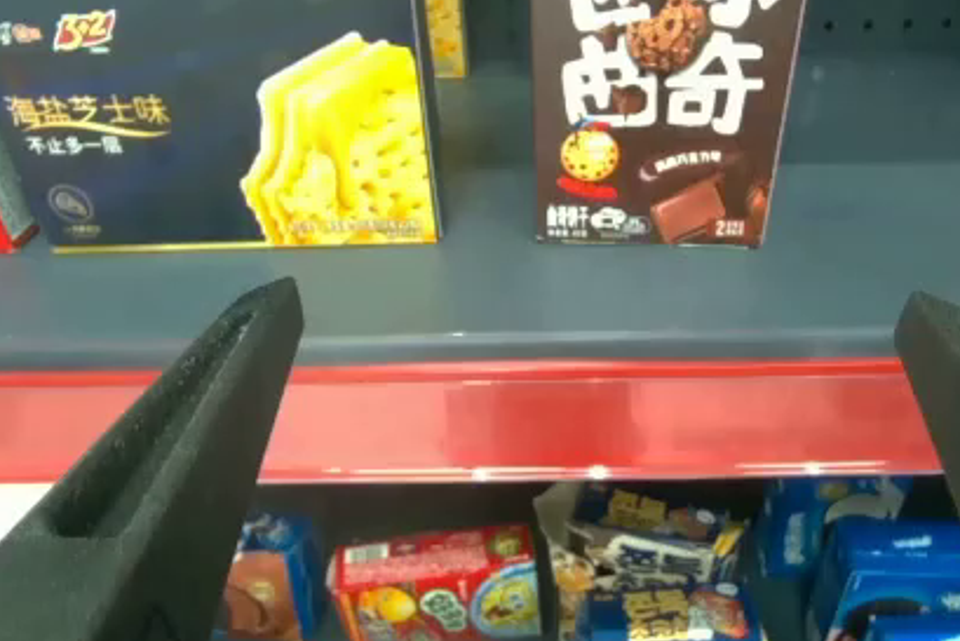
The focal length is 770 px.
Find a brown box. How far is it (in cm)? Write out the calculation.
Pixel: (674, 78)
Endpoints: (533, 86), (789, 86)
Size in pixels = 789 - 533 = 256 px
Actual size ≈ 8.7 cm
Depth = focal length * actual size / size in pixels = 770 * 8.7 / 256 = 26.2 cm
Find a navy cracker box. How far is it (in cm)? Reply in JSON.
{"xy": [188, 99], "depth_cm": 26.7}
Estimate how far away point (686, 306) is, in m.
0.266
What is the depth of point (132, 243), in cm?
29.7
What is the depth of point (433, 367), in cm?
24.5
